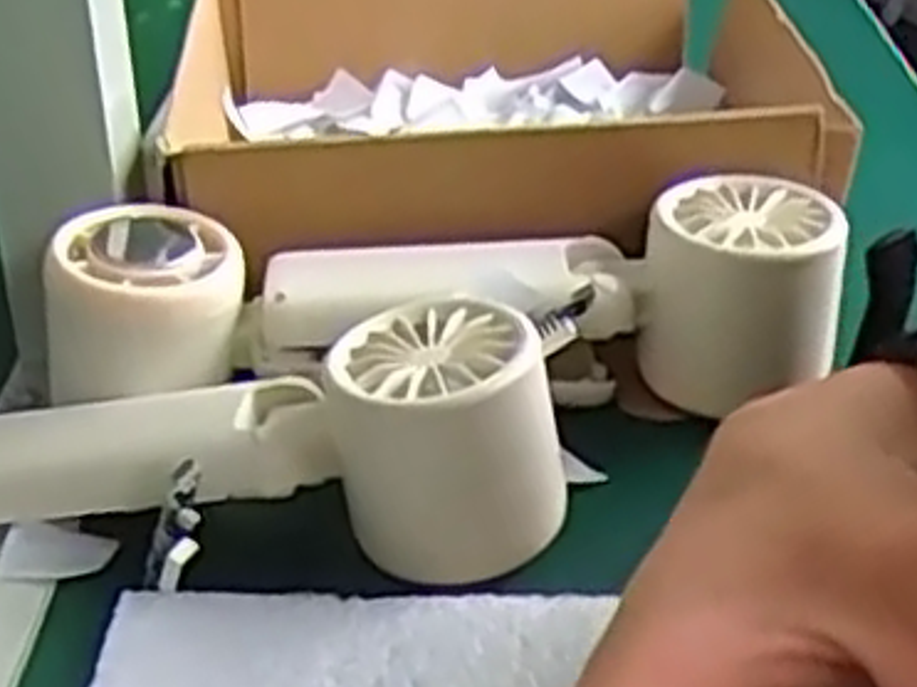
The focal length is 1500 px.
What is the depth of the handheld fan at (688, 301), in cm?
43.8
